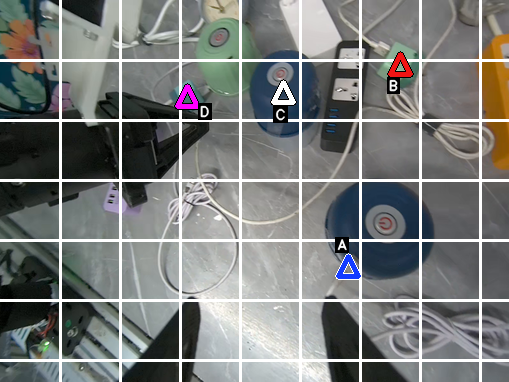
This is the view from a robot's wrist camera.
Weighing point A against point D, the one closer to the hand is point A.
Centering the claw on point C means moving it three centimetres to the right and seven centimetres up.
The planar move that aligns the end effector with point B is twenty centimetres to the right and ten centimetres up.
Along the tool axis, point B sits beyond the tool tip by twenty-seven centimetres.
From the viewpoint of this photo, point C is twenty-three centimetres away.
